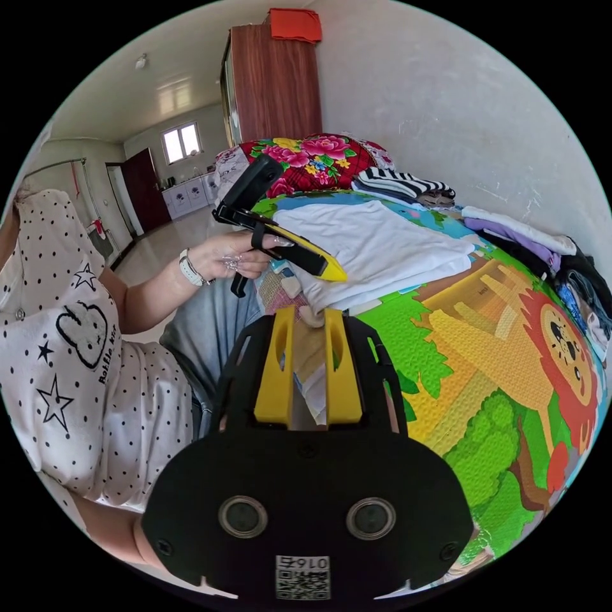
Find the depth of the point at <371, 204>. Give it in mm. 499
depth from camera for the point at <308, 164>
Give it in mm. 803
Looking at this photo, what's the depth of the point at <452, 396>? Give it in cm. 14.6
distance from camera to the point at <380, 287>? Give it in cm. 26.2
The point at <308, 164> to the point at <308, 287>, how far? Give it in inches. 36.7
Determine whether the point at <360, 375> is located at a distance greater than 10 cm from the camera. No
